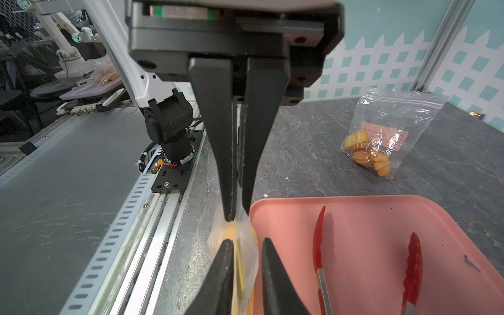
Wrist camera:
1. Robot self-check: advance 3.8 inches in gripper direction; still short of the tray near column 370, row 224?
Yes
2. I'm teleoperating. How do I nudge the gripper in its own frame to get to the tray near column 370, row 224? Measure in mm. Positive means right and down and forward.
190, 131, 140
